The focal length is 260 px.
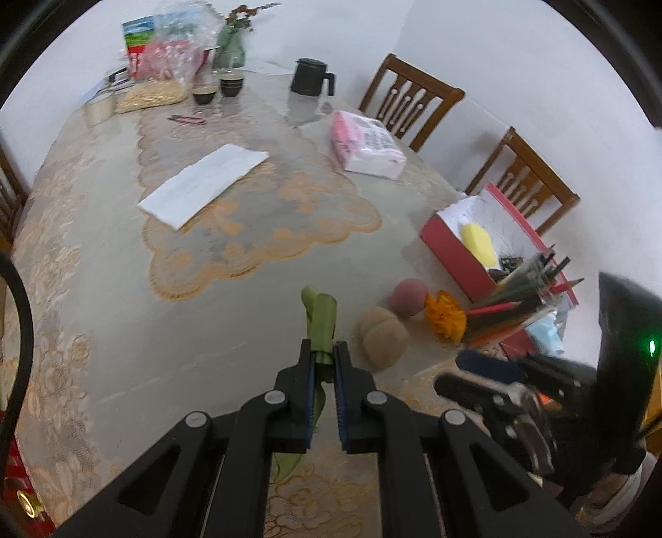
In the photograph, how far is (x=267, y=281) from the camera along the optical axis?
0.805 feet

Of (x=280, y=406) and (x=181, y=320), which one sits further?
(x=181, y=320)

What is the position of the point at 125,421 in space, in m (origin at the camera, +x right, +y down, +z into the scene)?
(-0.163, 0.116, 0.141)

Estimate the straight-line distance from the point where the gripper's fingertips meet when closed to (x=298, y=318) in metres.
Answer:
0.105

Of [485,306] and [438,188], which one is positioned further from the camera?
[438,188]

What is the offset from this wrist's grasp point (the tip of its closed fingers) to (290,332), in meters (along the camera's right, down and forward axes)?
(-0.027, 0.010, 0.094)

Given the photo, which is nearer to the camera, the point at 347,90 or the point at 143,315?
the point at 143,315

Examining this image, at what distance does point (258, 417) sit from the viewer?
0.222 feet

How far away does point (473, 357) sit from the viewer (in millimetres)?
167

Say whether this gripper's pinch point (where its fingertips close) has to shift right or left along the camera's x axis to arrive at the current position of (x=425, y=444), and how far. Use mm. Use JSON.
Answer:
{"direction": "right", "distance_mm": 33}

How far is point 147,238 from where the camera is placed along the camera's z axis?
0.761 ft

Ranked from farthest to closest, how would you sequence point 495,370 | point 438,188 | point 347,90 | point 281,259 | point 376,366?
point 347,90
point 438,188
point 281,259
point 376,366
point 495,370

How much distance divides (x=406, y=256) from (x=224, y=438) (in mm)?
300

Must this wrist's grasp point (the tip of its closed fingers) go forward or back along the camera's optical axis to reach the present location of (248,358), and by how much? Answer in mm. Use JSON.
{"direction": "forward", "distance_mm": 72}

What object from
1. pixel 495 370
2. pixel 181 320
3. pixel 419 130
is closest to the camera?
pixel 495 370

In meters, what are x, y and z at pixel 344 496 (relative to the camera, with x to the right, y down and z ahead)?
(0.020, 0.180, 0.157)

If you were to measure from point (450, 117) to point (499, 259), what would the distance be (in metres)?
0.982

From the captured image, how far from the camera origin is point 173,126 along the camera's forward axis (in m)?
0.358

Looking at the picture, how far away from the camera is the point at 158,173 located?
0.286 metres

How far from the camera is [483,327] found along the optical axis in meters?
0.239

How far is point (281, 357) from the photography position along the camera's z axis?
21.1 cm

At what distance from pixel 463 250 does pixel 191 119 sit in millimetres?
528

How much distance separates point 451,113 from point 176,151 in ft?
3.965

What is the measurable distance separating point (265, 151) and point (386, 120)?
0.867 metres

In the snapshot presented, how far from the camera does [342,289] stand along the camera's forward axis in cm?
26.4

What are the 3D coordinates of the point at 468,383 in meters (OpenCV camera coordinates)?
(0.095, 0.065, 0.134)

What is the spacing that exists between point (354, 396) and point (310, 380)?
0.018 m
